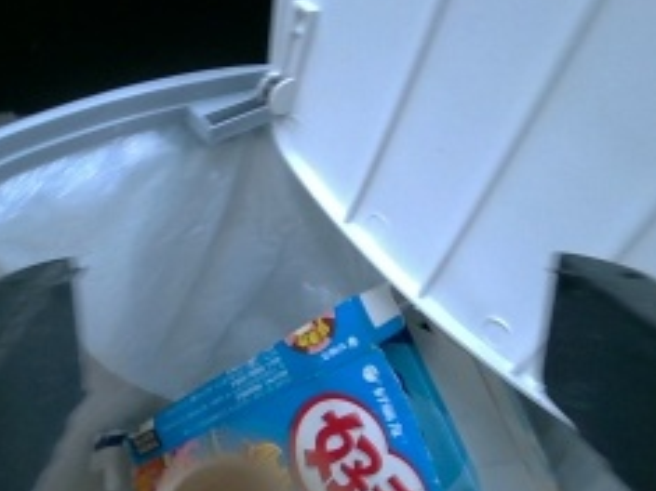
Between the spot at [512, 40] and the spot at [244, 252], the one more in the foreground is the spot at [512, 40].
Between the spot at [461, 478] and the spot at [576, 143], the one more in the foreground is the spot at [576, 143].
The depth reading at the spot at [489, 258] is 16.1 cm.
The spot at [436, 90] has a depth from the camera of 15.8 cm.
